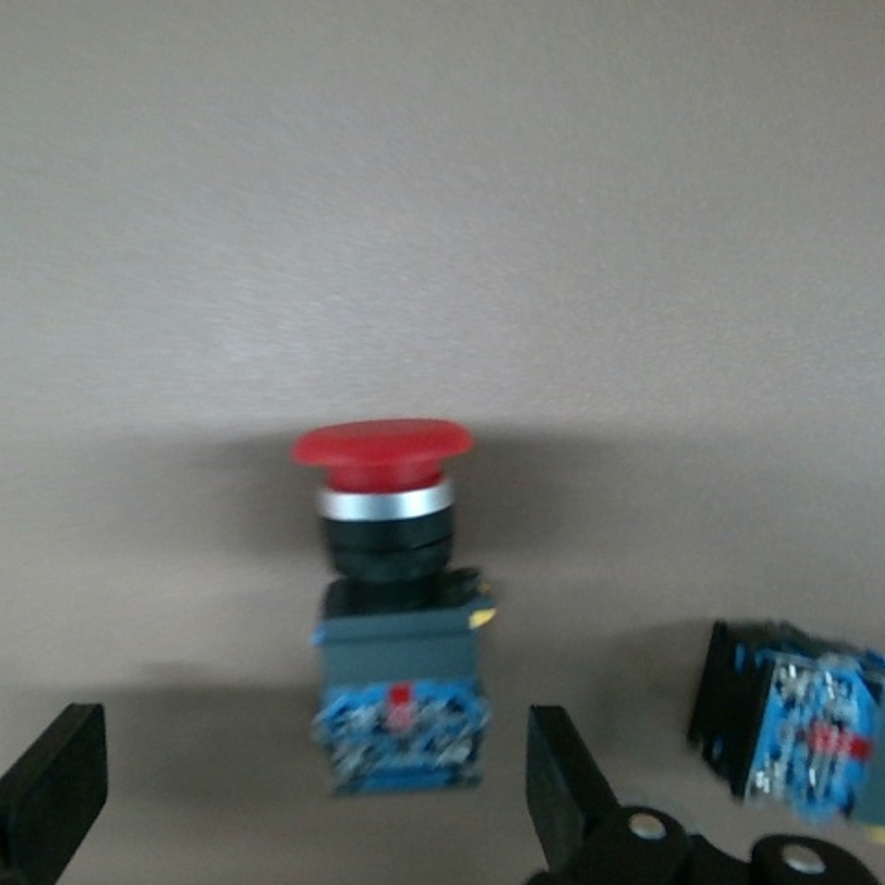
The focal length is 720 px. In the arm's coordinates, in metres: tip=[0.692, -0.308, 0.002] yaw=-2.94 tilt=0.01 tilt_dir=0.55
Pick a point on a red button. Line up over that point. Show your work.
Red button: at (384, 555)
Going straight down, the gripper lands at: (318, 720)
Gap right in the picture ≈ 0.016 m
Gap up in the picture ≈ 0.042 m
Picture right, in the arm's axes = (cos(yaw), sin(yaw)) = (cos(-2.94), sin(-2.94)) = (-0.980, -0.200)
Picture up, in the arm's axes = (-sin(yaw), cos(yaw)) = (0.200, -0.980)
Move = gap right × picture right + gap up × picture up = 0.016 × (-0.980, -0.200) + 0.042 × (0.200, -0.980) = (-0.007, -0.044) m
New position = tip + move = (0.692, -0.308) + (-0.007, -0.044) = (0.685, -0.352) m
Distance to move = √((-0.007)² + (-0.044)²) = 0.045 m
Already lined up (within 0.02 m)? 0.045 ≥ 0.02, so no
